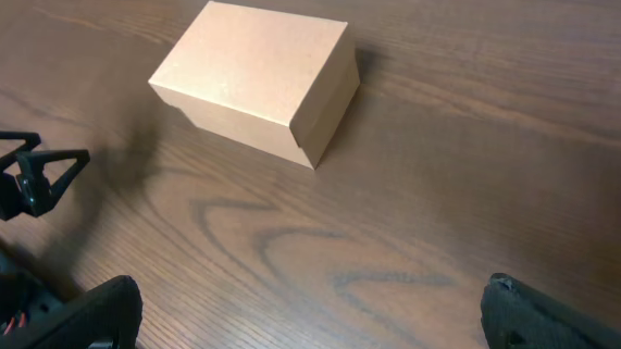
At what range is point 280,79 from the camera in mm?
349

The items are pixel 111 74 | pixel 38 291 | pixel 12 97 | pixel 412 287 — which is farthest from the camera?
pixel 12 97

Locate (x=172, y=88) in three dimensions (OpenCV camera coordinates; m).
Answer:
(-0.151, -0.094, 0.383)

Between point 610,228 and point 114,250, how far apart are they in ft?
1.734

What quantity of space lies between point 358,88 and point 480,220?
0.696 feet

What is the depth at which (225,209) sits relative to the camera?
42.1 centimetres

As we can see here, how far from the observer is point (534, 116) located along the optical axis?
37.4 centimetres

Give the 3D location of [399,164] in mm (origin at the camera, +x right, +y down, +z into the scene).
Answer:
(98, -11, 390)

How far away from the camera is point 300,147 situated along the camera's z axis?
36.3 centimetres

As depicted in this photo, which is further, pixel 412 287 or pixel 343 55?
pixel 343 55

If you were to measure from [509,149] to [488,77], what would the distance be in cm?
9.5

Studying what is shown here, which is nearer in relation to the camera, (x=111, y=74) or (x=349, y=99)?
(x=349, y=99)

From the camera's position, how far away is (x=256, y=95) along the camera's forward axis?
1.145 feet

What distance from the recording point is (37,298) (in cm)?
40.7

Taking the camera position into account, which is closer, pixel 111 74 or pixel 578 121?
pixel 578 121

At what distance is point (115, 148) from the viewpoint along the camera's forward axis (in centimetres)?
51.0

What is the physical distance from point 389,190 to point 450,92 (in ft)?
0.462

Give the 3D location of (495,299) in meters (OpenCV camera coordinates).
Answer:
(0.047, 0.032, 0.090)

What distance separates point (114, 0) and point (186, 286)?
60.1cm

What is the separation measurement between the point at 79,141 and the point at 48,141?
0.067 metres

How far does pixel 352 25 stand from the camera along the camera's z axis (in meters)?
0.495

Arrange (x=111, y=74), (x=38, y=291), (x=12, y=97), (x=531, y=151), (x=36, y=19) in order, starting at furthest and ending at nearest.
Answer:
(x=36, y=19)
(x=12, y=97)
(x=111, y=74)
(x=38, y=291)
(x=531, y=151)

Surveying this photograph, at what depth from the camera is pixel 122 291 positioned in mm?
86
